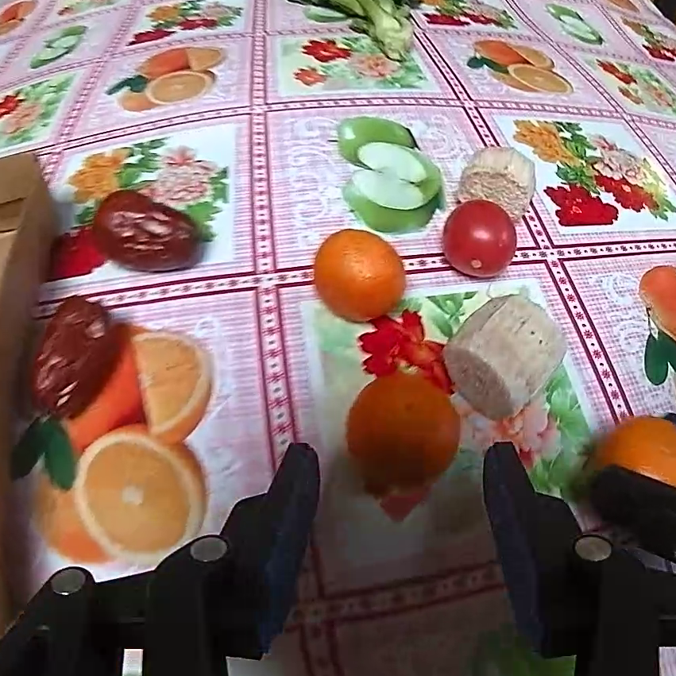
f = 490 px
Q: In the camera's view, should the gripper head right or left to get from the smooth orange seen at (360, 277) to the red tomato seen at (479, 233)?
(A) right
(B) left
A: A
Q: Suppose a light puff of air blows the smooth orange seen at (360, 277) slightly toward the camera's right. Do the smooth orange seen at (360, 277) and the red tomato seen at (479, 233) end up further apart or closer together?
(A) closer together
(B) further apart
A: A
